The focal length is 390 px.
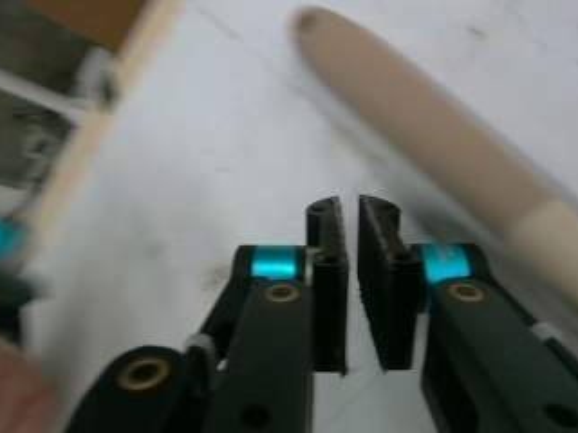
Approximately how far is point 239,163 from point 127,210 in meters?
0.095

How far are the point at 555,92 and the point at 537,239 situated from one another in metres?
0.046

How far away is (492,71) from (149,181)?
7.08 inches

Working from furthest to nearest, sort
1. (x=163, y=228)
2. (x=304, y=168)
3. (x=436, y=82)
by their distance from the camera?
(x=163, y=228), (x=304, y=168), (x=436, y=82)

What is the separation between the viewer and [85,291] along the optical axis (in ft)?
0.792

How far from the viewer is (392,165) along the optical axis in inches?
4.75

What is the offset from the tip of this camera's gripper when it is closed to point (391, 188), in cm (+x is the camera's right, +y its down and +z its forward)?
(1.7, -1.5, 0.7)

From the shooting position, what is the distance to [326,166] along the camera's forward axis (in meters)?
0.139

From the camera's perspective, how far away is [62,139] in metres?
2.047

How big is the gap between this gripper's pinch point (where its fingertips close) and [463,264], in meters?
0.043

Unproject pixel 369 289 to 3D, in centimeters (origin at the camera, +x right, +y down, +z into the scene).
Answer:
(1.7, 1.6, 8.4)

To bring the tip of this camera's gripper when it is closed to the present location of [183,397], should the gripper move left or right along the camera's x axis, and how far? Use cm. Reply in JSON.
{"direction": "left", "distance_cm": 2.8}

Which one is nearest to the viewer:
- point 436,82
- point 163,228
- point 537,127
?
point 537,127

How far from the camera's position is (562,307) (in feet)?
0.237

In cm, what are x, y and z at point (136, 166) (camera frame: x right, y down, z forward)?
(-9.1, -3.0, 24.0)

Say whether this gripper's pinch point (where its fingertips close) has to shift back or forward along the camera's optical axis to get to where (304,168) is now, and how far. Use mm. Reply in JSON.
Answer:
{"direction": "forward", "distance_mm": 34}

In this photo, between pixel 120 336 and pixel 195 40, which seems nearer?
pixel 120 336

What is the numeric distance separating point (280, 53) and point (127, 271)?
0.448 ft

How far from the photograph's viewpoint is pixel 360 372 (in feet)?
0.362

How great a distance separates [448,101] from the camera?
0.363 ft

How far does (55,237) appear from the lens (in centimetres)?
30.1

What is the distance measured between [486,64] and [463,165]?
3.9 centimetres

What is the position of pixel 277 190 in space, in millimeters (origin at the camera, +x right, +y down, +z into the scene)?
(-4, -10, 153)

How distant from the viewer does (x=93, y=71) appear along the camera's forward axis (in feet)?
6.371

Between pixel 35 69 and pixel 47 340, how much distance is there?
218.7cm

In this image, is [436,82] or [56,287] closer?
[436,82]

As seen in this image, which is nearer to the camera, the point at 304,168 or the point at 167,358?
the point at 167,358
